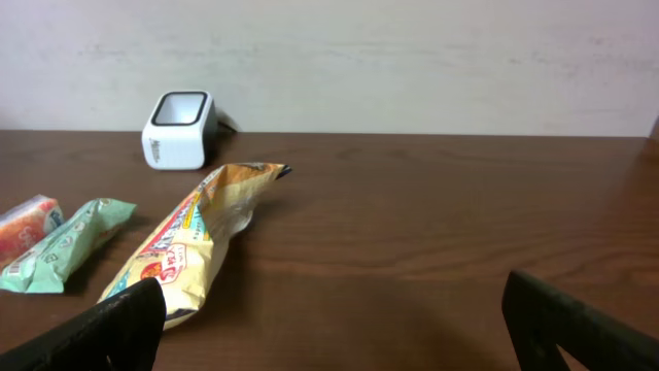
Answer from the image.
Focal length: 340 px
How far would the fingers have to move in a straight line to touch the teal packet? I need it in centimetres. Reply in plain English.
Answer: It measures 31.8 cm.
